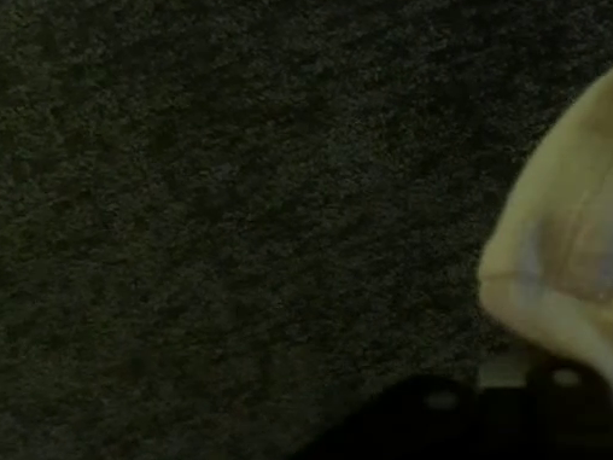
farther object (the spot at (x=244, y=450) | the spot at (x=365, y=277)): The spot at (x=365, y=277).
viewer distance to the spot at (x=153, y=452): 107cm.
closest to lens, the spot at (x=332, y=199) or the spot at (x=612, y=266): The spot at (x=612, y=266).
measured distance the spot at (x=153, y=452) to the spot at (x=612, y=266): 99cm.
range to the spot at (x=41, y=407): 107cm.
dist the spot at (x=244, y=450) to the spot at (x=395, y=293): 84cm.
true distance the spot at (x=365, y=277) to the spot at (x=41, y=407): 41cm.
